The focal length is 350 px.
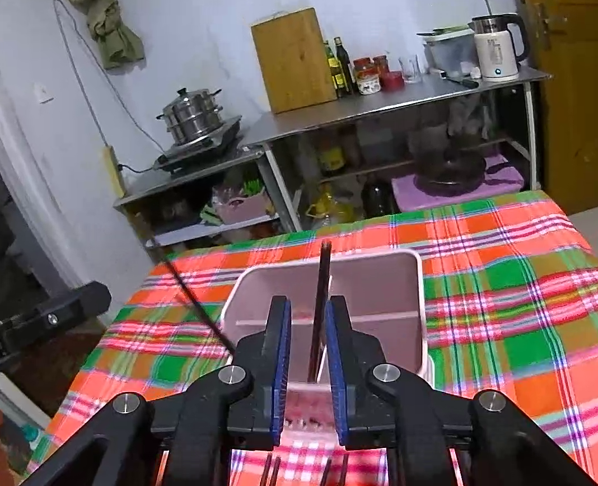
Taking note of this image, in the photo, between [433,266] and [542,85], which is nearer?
[433,266]

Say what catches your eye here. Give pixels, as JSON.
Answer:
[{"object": "dark chopstick", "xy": [320, 309]}]

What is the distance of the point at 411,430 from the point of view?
0.191 ft

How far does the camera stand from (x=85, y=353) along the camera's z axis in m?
1.597

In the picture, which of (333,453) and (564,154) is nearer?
(333,453)

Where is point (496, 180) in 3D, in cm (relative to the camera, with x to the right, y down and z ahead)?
(77.7, -23.7, 117.7)

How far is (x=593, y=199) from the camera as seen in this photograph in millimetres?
1199

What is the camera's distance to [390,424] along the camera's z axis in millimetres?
66

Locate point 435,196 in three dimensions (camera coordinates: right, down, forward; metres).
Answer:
(0.532, -0.177, 1.257)

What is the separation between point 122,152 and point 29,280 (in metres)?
1.769

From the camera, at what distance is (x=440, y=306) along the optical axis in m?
0.349

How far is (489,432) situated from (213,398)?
0.197ft

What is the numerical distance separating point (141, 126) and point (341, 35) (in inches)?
43.11

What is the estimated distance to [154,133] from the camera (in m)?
1.649

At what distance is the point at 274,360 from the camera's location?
8.6 centimetres

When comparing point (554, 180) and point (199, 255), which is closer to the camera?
point (199, 255)

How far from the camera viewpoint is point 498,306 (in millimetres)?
320

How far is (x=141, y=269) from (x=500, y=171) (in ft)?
5.382
